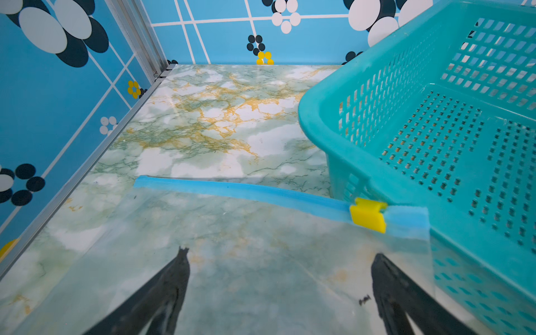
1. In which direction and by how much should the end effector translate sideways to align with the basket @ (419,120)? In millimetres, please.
Maybe 203 millimetres right.
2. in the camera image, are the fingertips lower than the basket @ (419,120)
Yes.
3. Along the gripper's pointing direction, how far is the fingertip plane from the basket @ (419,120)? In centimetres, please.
About 19.8 centimetres along the axis.
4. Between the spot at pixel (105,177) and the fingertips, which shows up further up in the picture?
The spot at pixel (105,177) is further up in the picture.
